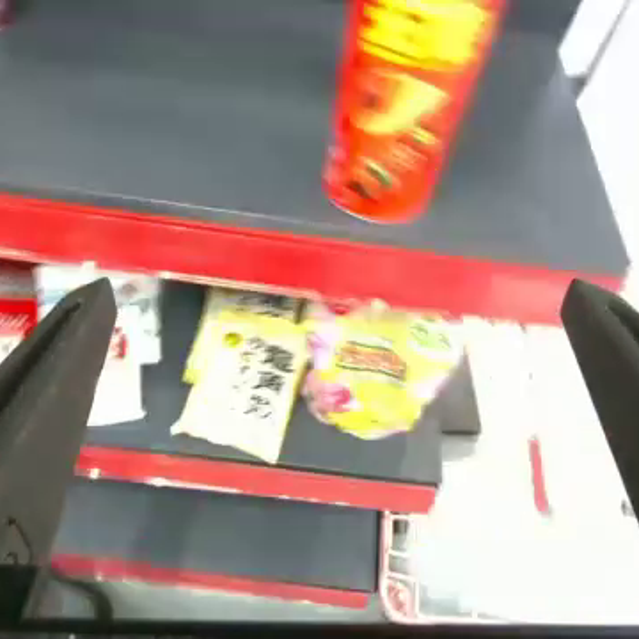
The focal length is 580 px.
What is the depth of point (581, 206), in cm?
38.9
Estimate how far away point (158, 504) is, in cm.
105.5
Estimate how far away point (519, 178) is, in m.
0.400
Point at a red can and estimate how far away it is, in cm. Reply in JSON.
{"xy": [409, 98], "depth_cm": 29.4}
